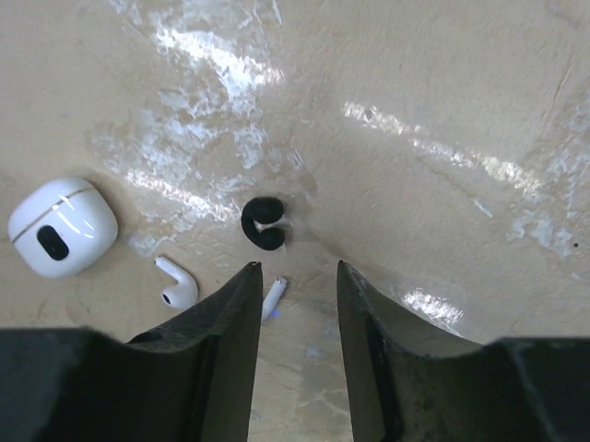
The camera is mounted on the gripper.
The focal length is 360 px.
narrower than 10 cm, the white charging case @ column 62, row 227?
yes
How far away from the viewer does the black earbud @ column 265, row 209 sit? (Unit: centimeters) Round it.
18 cm
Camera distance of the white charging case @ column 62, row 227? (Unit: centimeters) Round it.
18 cm
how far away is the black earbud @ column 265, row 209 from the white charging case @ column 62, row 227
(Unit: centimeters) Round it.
10 cm
